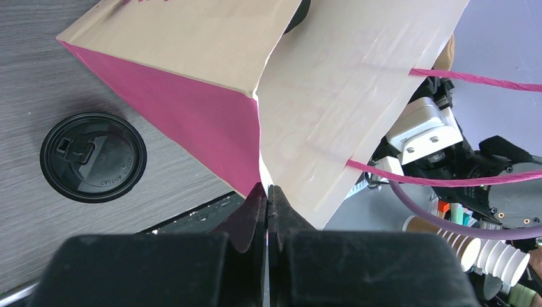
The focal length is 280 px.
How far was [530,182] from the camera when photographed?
22.0 centimetres

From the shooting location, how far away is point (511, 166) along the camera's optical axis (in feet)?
0.73

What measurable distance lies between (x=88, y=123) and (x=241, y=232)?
10.57 inches

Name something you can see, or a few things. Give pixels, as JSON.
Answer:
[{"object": "pink handles", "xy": [476, 79]}]

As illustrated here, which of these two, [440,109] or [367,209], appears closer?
[440,109]

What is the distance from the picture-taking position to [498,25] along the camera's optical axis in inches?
23.52

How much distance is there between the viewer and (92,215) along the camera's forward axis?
332 millimetres

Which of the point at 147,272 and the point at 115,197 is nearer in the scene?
the point at 147,272

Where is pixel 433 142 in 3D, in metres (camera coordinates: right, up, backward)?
(0.134, 0.010, -0.225)

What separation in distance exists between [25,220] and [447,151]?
459 mm

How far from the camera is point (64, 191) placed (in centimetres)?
26.4

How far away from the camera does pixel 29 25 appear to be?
26.0 centimetres

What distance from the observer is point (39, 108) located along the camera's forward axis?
0.914ft

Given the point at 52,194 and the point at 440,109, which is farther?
the point at 52,194

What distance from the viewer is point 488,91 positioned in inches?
26.24

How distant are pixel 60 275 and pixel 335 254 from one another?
31mm

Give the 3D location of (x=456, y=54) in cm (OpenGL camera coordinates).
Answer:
(46.3, 25.3, -68.3)

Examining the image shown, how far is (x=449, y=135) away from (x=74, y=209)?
39.4 cm
